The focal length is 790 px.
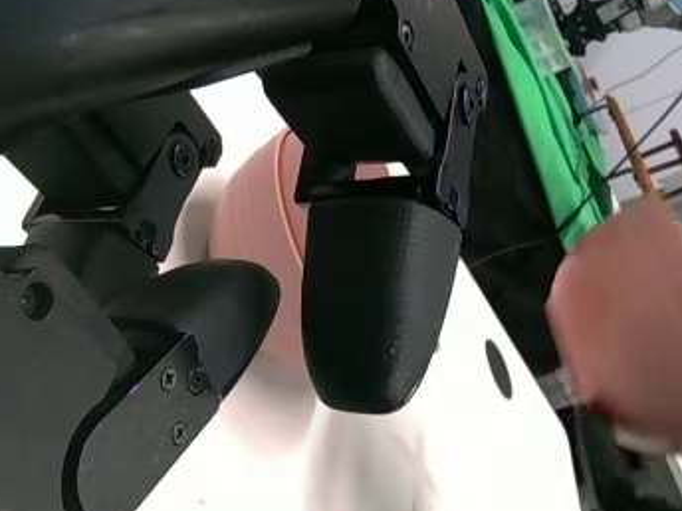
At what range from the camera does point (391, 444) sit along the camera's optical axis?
1.568 feet

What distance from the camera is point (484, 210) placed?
1.102 meters

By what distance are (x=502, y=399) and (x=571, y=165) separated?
49.6cm

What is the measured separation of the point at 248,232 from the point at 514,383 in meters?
0.548

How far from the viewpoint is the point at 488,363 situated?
2.475 feet

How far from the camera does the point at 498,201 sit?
1.093 metres

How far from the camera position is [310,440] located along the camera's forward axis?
39.3 cm

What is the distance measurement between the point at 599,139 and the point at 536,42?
0.552 meters

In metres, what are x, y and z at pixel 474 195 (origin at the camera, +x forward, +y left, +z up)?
(1.085, -0.186, 0.084)

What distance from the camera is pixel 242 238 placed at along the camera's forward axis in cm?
33.7

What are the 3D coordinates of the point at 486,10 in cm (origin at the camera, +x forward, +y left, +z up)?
(99.9, -18.9, 31.8)

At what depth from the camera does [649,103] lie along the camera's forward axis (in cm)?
221.7

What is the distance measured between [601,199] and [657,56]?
98.1 centimetres

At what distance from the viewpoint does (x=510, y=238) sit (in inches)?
44.56

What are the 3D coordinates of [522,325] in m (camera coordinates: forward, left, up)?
(1.234, -0.286, -0.111)

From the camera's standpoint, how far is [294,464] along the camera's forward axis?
0.371 meters
